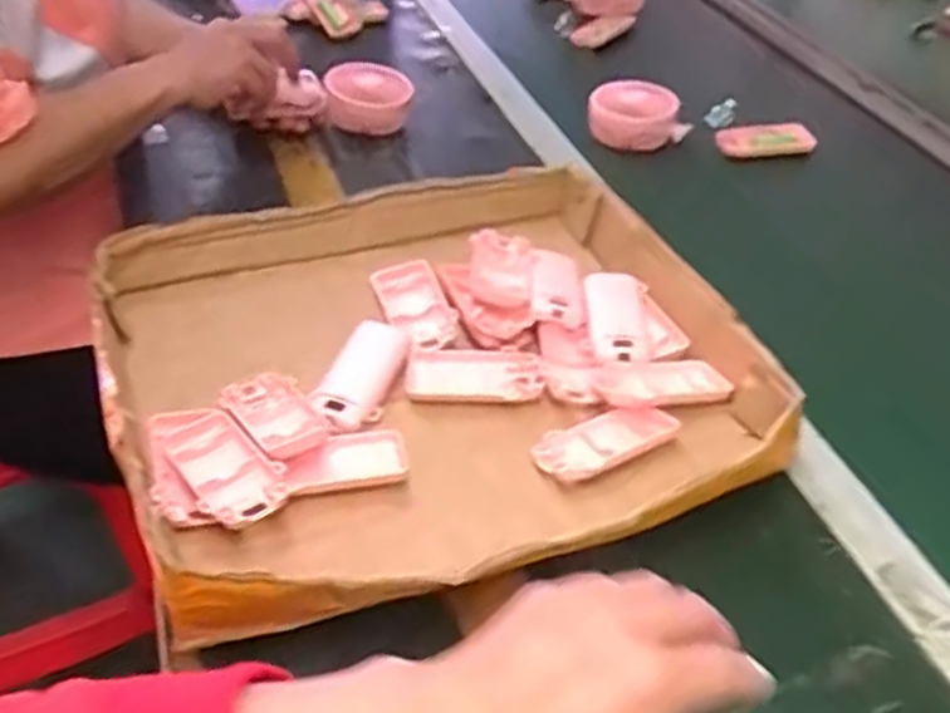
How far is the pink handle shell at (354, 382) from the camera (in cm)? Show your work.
Opposite edges: (397, 328), (332, 425)
Physical size ≈ 8.2 cm
Size in pixels = √((397 - 332)² + (425 - 328)²) = 117 px
Focal length ≈ 920 px
Depth = focal length × physical size / size in pixels = 920 × 8.2 / 117 = 64.5 cm
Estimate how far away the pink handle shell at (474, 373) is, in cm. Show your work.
Opposite edges: (405, 375), (542, 377)
Physical size ≈ 9.8 cm
Size in pixels = √((542 - 405)² + (377 - 375)²) = 137 px
Depth = focal length × physical size / size in pixels = 920 × 9.8 / 137 = 65.8 cm
